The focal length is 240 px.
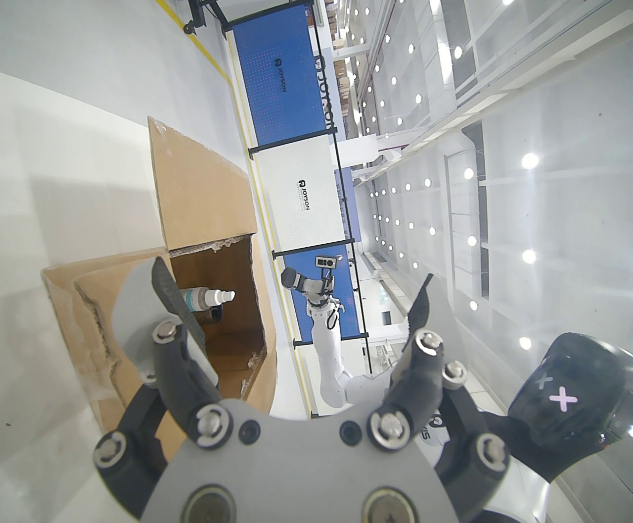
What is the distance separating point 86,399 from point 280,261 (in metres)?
3.037

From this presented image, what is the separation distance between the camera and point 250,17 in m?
2.590

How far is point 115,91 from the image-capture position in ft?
3.624

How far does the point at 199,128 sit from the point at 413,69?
18.510 ft

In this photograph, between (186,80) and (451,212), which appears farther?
(451,212)

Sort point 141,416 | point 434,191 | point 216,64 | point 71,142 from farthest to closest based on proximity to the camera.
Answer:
point 434,191 → point 216,64 → point 71,142 → point 141,416

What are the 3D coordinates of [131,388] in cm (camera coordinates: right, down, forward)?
(-18.8, 13.5, 25.0)

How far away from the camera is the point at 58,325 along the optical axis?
0.796ft

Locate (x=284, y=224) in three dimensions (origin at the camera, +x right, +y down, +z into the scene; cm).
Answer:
(-24.5, -54.7, 313.4)

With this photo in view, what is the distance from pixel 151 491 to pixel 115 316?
5.5cm

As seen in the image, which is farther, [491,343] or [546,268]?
[491,343]

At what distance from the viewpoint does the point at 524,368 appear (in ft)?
13.072

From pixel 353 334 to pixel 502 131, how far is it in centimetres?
427.6

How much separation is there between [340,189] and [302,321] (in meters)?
1.859

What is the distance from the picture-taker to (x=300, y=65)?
8.773 ft

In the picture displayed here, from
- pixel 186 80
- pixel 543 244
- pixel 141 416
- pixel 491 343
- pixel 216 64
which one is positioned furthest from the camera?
pixel 491 343

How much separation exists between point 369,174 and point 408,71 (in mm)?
2513

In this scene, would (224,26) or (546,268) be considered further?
(546,268)

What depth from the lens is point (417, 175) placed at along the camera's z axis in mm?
6082

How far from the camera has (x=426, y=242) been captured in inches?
247.74

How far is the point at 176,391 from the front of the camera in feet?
0.222

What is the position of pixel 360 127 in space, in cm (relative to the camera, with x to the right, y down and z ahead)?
(178.1, -427.4, 718.5)

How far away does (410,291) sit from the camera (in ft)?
22.883
